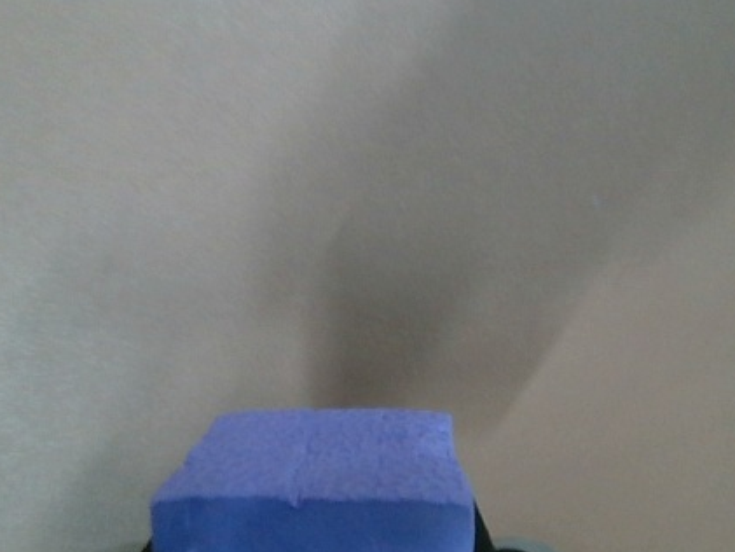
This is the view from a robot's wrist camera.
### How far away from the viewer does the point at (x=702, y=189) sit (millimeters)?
223

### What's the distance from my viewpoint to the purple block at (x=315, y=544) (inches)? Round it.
4

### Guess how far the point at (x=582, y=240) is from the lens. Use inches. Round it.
9

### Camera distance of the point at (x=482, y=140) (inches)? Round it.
8

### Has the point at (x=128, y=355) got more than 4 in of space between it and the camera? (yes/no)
Yes.

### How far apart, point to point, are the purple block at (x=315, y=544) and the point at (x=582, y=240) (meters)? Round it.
0.15

